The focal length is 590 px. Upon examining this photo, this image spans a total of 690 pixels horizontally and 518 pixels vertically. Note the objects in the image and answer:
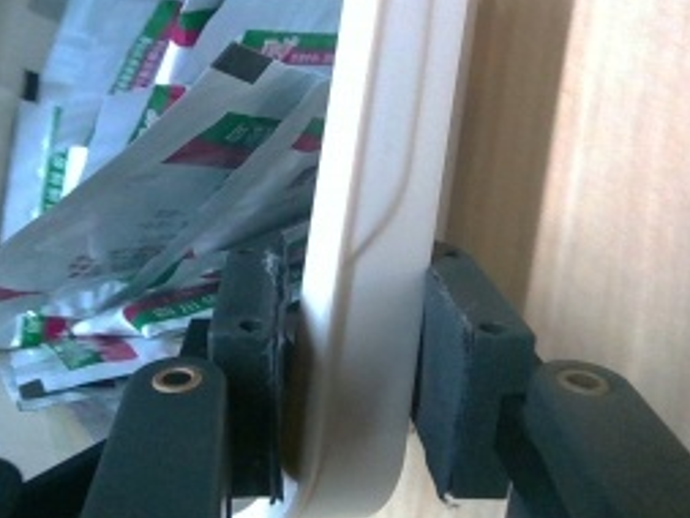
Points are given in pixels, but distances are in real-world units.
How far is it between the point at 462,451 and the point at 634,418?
2.1 cm

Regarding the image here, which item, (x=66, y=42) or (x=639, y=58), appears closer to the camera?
(x=639, y=58)

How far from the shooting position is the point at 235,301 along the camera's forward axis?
83 mm

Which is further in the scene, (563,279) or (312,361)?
(563,279)

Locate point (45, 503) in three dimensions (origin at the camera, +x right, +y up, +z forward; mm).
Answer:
(-33, -27, 61)

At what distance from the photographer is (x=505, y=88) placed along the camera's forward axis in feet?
0.450

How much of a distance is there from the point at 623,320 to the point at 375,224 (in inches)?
2.02

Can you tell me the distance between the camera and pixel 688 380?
9.7cm

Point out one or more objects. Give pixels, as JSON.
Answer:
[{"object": "sachets", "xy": [162, 200]}]

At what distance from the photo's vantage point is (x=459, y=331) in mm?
77

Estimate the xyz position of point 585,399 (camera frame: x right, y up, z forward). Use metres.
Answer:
(0.027, -0.016, 0.068)

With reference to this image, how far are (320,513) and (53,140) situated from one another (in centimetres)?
13.7

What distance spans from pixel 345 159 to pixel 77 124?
0.370 ft

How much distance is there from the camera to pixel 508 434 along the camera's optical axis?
0.243 feet

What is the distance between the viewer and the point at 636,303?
0.346ft

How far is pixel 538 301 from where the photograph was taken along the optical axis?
0.399 feet

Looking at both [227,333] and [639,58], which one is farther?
[639,58]

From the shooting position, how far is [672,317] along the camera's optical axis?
10.0 centimetres
